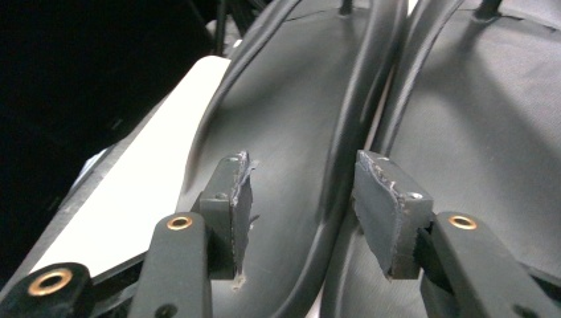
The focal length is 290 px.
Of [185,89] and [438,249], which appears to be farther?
[185,89]

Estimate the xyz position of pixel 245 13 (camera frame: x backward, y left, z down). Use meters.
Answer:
(-1.484, 0.175, -0.756)

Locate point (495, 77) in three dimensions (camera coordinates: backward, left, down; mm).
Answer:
(-164, -124, -47)

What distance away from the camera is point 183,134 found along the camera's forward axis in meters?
0.46

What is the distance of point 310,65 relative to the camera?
0.20 m

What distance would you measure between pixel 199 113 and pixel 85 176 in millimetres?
1129

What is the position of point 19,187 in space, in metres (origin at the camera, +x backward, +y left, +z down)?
(-1.100, 1.003, 0.107)

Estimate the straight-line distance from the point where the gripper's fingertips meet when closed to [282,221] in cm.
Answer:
5.8

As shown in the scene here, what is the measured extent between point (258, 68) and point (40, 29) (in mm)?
1073

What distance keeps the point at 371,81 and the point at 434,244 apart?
0.368 ft

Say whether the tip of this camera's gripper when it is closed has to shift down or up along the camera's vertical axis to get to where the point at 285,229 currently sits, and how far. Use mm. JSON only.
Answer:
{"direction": "down", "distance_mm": 31}

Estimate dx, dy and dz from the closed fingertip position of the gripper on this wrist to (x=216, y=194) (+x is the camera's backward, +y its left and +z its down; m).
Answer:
(0.037, 0.026, 0.001)

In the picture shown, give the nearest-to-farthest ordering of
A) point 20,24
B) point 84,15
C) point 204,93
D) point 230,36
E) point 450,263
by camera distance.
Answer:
point 450,263 → point 204,93 → point 20,24 → point 84,15 → point 230,36

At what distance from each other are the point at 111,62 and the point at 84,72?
4.13 inches

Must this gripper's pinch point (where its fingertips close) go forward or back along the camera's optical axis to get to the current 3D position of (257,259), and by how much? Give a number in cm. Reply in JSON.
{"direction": "forward", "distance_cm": 4.7}

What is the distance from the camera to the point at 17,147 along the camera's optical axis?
1.03m

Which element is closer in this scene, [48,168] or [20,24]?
[20,24]

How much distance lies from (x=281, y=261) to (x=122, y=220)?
13.44 inches

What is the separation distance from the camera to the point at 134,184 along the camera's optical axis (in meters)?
0.43

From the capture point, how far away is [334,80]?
0.629 feet

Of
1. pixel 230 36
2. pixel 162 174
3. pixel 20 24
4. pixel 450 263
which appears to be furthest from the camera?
pixel 230 36

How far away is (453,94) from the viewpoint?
169 mm

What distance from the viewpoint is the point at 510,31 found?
0.17 meters

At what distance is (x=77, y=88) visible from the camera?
1.07 metres

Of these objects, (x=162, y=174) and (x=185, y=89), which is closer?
(x=162, y=174)

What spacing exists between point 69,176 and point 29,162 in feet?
0.55

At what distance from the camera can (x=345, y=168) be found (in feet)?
0.49
